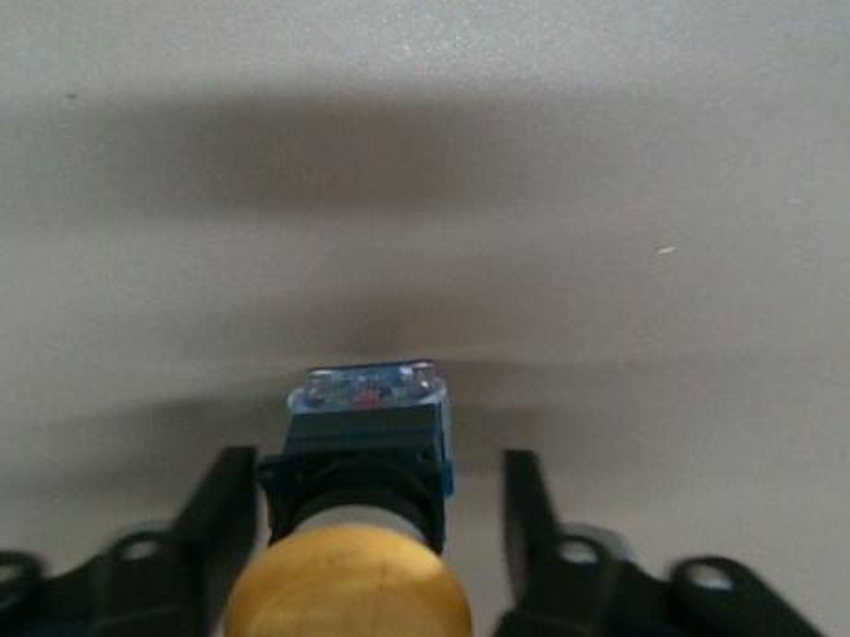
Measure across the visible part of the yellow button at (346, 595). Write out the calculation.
True size ≈ 3.6 cm
Opposite edges: (230, 595), (464, 595)
Size in pixels = 464 - 230 = 234 px
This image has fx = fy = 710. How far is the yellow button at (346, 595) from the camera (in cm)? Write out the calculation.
Depth = focal length * true size / size in pixels = 710 * 3.6 / 234 = 10.9 cm
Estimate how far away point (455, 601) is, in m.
0.111
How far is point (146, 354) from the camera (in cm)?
17.6
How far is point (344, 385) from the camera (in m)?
0.167
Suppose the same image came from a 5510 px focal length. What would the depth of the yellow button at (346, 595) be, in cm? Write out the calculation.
Depth = focal length * true size / size in pixels = 5510 * 3.6 / 234 = 84.8 cm
